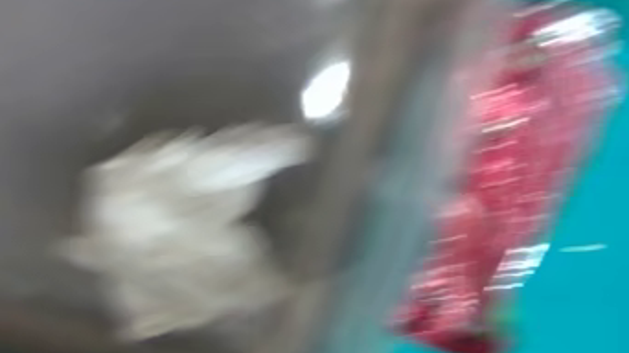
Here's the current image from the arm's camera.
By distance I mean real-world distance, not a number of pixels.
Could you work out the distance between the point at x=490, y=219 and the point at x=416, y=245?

In the real scene, the point at x=490, y=219 and the point at x=416, y=245 are separated by 0.030 m, point to point.

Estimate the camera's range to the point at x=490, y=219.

The distance from the camera to the point at x=490, y=219 comes out to 0.226 m.

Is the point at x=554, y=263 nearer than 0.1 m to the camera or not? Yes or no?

no

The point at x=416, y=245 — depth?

The point at x=416, y=245 sits 0.240 m from the camera.

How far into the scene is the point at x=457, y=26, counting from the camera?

The point at x=457, y=26 appears at a camera distance of 0.234 m.

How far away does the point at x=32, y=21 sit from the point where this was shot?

Seen from the camera, the point at x=32, y=21 lies at a depth of 0.223 m.

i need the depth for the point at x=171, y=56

By my estimate, the point at x=171, y=56 is 0.229 m from the camera.

